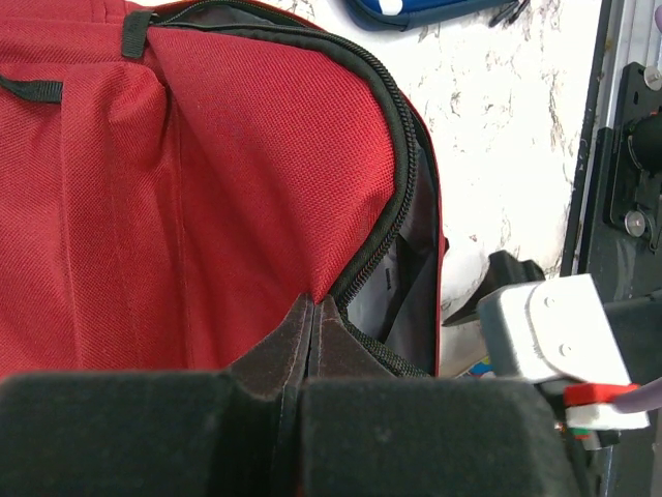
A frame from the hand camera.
What's the as-the-crow-flies distance from the point at (605, 207) to the point at (598, 355)?
A) 1.513 m
B) 0.338 m
C) 0.918 m
D) 0.557 m
B)
What's the as-the-crow-flies distance from the point at (600, 141) to the point at (233, 435)?
A) 0.524 m
B) 0.253 m
A)
What's the as-the-crow-flies distance from the point at (282, 176) to the point at (356, 197)?
A) 0.088 m
B) 0.029 m
C) 0.017 m
D) 0.050 m
B)
Say the depth of the point at (598, 355).
A) 0.165 m
B) 0.342 m
A)
Of the two, the point at (233, 435) and the point at (605, 207), which one is farther back?
A) the point at (233, 435)
B) the point at (605, 207)
B)
The point at (356, 197) is how far from the camera?
A) 0.037 m
B) 0.134 m
C) 0.070 m
D) 0.019 m
B)
